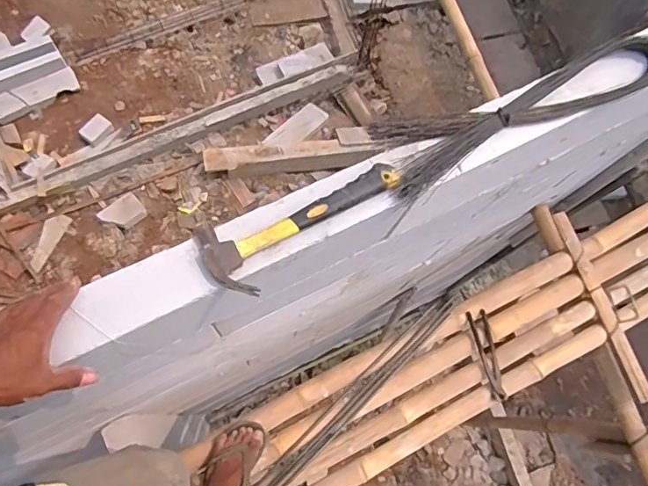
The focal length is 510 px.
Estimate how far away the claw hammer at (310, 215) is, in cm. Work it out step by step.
Edge pixels: (199, 254), (398, 181)
Real size parallel to the image plane ≈ 25.5 cm
Size in pixels = √((398 − 199)² + (254 − 181)²) = 212 px
Depth = focal length × real size / size in pixels = 510 × 25.5 / 212 = 61.3 cm
